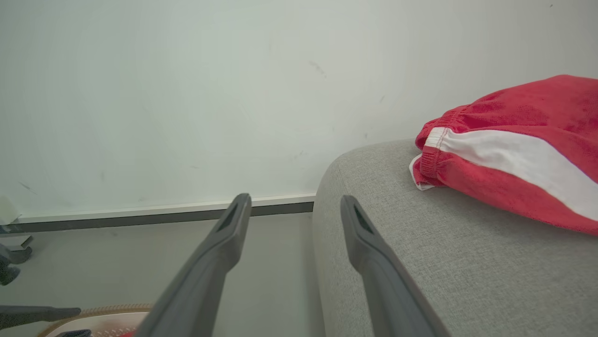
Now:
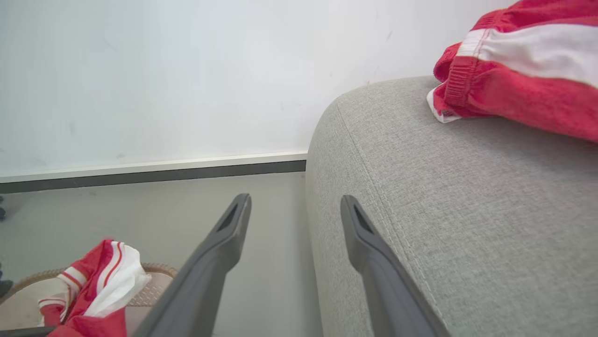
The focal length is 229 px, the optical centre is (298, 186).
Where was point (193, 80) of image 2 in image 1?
[213, 136]
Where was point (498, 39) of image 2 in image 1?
[452, 137]
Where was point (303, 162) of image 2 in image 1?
[311, 204]
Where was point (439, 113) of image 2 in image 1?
[417, 183]
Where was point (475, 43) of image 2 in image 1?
[438, 137]
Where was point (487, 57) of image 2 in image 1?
[446, 149]
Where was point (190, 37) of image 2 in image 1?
[213, 102]
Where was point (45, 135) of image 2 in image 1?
[76, 181]
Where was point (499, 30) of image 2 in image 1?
[454, 130]
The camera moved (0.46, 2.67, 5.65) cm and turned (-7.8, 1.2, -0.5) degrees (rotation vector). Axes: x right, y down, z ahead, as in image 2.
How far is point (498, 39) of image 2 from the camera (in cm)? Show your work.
In image 1: (452, 137)
Lens distortion: too large to triangulate
Depth ~ 14.3 cm
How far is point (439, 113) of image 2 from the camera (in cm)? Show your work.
In image 1: (417, 183)
Lens distortion: small
Corrected for the turn = (417, 183) rotated by (7.8, -1.2, 0.5) degrees = (412, 153)
Shift in y = 153 - 113 = 40 px
Pixels from centre = 153 - 186 = -33 px
Depth = (focal length * move down - pixels from centre * move ahead) / shift = (229 * 2.67 - (-33) * 5.65) / 40 = (611.43 - (-186.45)) / 40 = 797.88 / 40 = 19.9 cm
